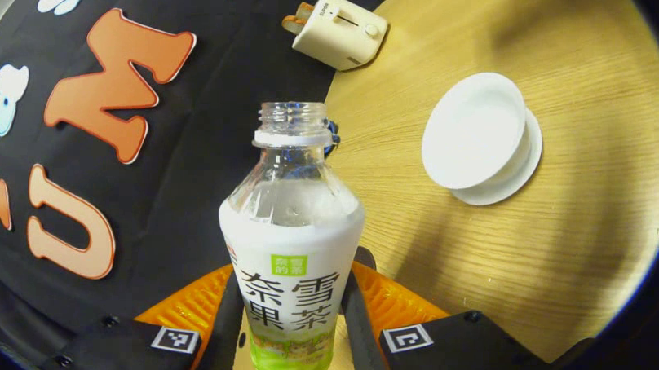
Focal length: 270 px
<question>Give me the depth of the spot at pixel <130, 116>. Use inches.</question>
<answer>16.5</answer>
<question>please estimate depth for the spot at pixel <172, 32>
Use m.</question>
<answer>0.420</answer>
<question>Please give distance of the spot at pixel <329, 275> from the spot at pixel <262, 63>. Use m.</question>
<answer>0.584</answer>
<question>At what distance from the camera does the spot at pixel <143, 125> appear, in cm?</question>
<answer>43.8</answer>
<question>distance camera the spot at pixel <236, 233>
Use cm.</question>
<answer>8.2</answer>
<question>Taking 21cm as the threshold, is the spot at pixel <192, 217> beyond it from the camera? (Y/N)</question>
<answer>Y</answer>
